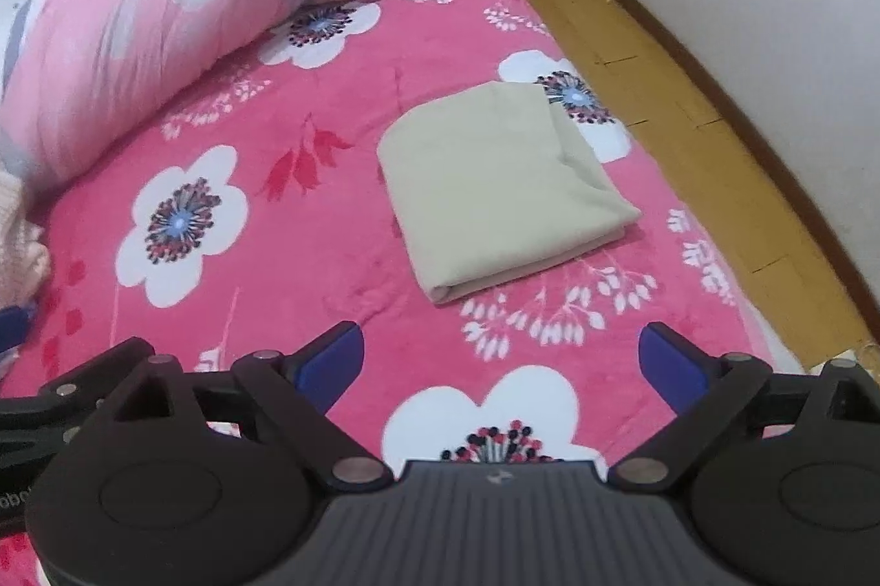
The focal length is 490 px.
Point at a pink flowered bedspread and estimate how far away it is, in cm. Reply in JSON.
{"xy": [238, 228], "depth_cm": 52.2}
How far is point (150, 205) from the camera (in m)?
0.541
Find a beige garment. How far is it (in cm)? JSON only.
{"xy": [500, 190], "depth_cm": 47.2}
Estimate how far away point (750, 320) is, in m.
0.428
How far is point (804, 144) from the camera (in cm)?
80.2
